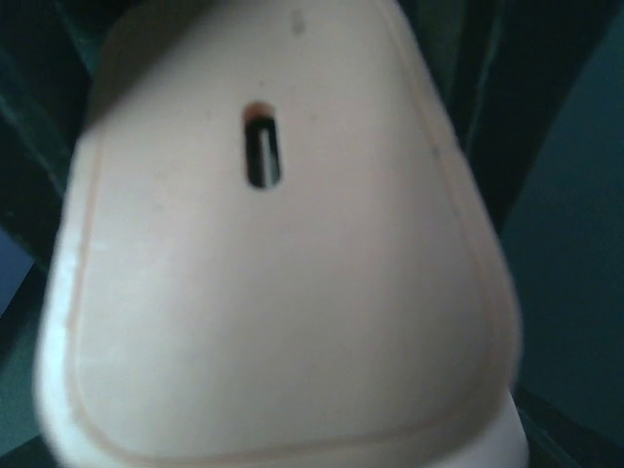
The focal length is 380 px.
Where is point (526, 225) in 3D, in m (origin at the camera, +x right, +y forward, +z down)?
(0.100, 0.174, -0.004)

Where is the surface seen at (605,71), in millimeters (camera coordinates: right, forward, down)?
(176, 223, -97)

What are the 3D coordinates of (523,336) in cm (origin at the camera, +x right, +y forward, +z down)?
(8.5, 15.0, 4.0)

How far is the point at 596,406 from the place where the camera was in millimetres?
138

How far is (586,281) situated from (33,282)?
0.240 m

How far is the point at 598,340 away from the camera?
0.149 metres

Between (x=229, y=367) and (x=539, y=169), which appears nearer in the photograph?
(x=229, y=367)

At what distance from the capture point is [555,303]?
6.16 inches

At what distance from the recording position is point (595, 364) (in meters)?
0.144

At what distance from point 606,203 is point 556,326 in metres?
0.072

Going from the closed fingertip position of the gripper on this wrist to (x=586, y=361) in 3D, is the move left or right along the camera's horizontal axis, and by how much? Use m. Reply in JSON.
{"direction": "right", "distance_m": 0.104}

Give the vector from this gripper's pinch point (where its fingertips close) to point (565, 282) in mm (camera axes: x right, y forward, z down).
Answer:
(107, 65, -13)

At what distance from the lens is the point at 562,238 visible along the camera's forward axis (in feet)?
0.560

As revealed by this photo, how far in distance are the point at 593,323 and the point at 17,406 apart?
22.7 centimetres

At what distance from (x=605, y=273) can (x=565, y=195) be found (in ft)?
0.134

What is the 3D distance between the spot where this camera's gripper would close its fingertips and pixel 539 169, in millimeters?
162

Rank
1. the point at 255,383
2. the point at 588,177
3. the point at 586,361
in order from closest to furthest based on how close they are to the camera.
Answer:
1. the point at 255,383
2. the point at 586,361
3. the point at 588,177

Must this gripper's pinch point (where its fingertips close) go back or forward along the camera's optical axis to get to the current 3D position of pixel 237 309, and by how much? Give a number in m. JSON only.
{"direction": "back", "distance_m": 0.054}

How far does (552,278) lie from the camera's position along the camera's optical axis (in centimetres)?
16.2

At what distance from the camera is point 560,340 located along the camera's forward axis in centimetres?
14.9

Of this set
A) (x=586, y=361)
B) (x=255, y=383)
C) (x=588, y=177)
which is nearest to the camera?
(x=255, y=383)

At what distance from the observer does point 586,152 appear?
19.4 cm

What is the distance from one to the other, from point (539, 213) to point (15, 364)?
23.5 cm

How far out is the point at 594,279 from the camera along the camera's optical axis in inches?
6.33

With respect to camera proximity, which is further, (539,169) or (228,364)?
(539,169)

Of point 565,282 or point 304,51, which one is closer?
point 304,51

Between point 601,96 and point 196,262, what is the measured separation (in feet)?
0.852
